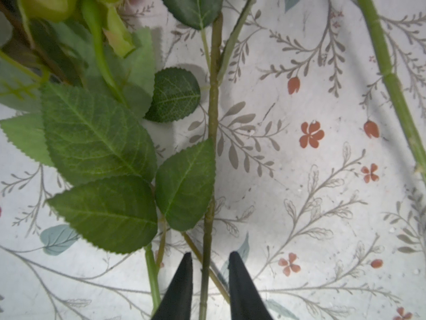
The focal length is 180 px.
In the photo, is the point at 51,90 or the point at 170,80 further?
the point at 170,80

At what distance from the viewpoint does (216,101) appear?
112 millimetres

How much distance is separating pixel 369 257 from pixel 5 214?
0.235 metres

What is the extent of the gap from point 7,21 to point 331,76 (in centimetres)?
17.2

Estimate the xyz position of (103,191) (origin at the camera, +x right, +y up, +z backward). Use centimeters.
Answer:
(-4.6, -1.2, -7.4)

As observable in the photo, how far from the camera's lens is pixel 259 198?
115 mm

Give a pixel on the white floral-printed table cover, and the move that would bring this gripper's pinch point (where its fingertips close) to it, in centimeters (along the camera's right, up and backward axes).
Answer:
[314, 194], offset (6.7, 3.0, -2.2)

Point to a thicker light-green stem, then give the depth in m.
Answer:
(414, 138), 0.116 m

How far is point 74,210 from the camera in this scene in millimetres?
67

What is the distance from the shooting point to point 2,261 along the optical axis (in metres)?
0.111

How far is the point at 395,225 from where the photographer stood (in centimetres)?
11.9

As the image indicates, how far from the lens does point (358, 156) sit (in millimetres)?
116

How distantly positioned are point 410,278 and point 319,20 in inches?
6.60

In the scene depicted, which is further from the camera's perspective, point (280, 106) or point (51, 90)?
point (280, 106)

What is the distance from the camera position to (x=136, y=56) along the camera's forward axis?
10.0cm

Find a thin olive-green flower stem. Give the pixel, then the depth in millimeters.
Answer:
(213, 125), 112 millimeters

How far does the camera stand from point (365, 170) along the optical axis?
0.383 ft

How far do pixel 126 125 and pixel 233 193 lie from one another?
0.071 meters

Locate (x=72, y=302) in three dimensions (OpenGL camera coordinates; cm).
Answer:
(-9.0, -8.6, -11.3)
